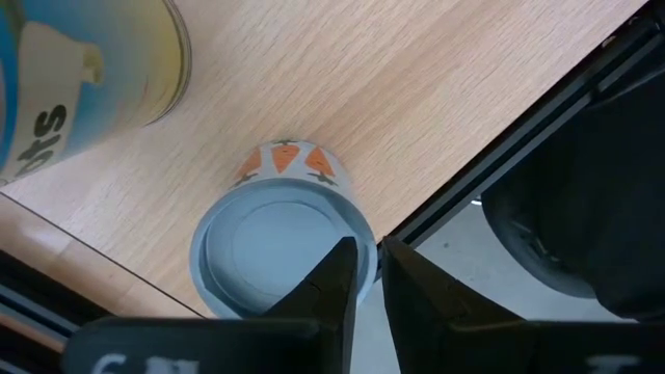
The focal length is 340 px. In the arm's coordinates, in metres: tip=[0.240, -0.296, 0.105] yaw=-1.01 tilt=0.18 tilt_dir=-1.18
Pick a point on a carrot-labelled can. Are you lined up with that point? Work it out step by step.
Carrot-labelled can: at (281, 241)
Going straight down, the gripper lands at: (359, 234)
Gap right in the image ≈ -0.028 m
Gap up in the image ≈ -0.005 m
Image right, in the arm's axes = (cos(yaw), sin(yaw)) = (cos(-1.01), sin(-1.01)) = (0.532, -0.847)
Image up, in the arm's axes = (-sin(yaw), cos(yaw)) = (0.847, 0.532)
Move = gap right × image right + gap up × image up = -0.028 × (0.532, -0.847) + (-0.005) × (0.847, 0.532) = (-0.019, 0.021) m
Goal = tip + move = (0.240, -0.296) + (-0.019, 0.021) = (0.221, -0.275) m
Length of the move = √((-0.019)² + 0.021²) = 0.028 m
Lined up (within 0.02 m)? 0.028 ≥ 0.02, so no
